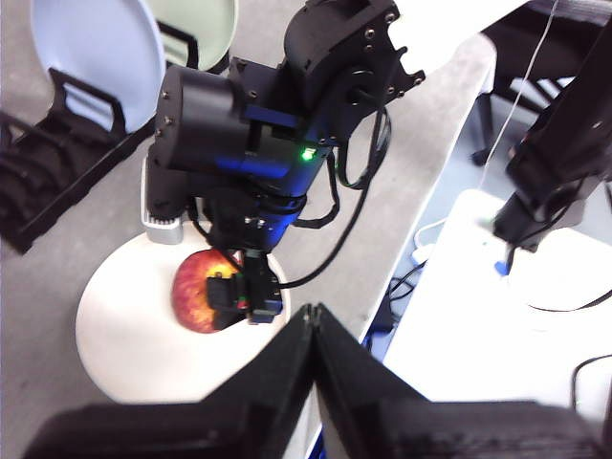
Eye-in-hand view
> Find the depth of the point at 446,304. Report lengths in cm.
49.0 centimeters
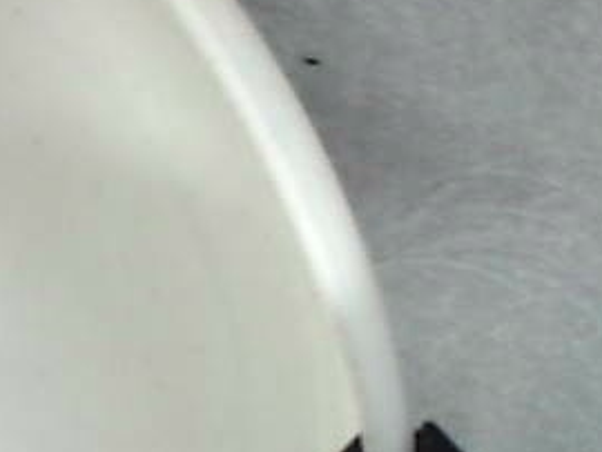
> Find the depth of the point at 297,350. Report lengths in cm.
13.9 centimeters
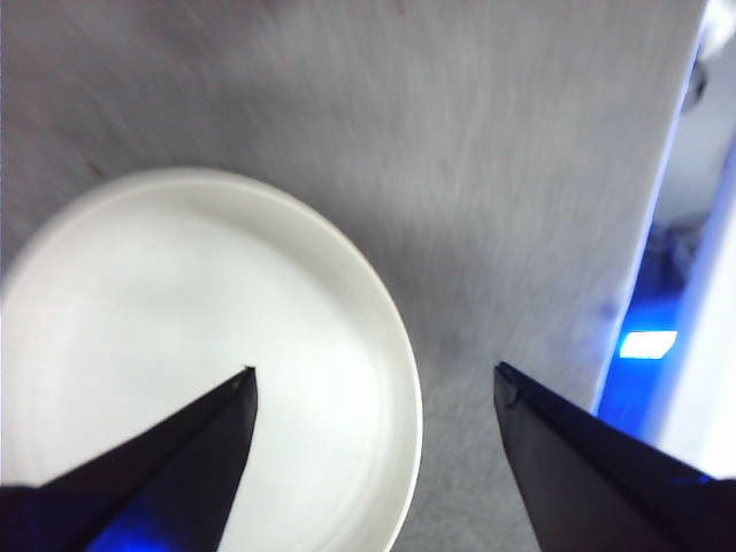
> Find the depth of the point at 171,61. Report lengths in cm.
26.4 centimeters
